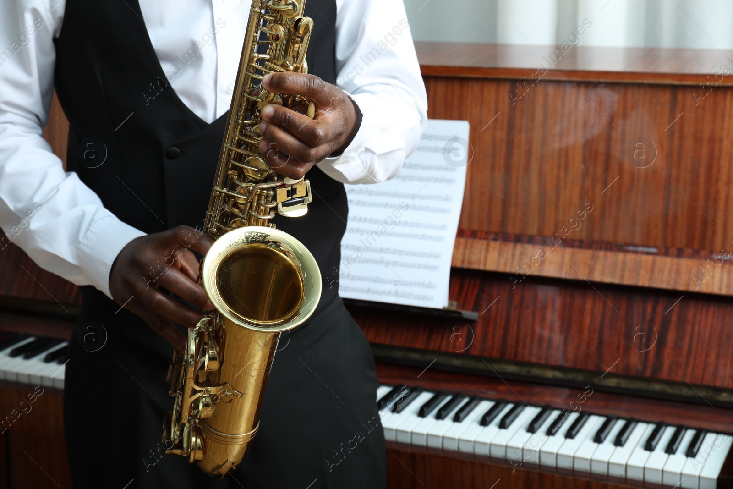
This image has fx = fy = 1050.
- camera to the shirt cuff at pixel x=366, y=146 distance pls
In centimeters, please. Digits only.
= 100.2
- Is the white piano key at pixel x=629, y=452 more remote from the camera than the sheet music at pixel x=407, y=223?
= no
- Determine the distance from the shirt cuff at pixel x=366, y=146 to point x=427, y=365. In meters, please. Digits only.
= 0.495
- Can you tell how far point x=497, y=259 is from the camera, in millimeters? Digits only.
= 1414
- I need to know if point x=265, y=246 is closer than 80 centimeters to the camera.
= no
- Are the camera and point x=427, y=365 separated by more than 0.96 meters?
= yes
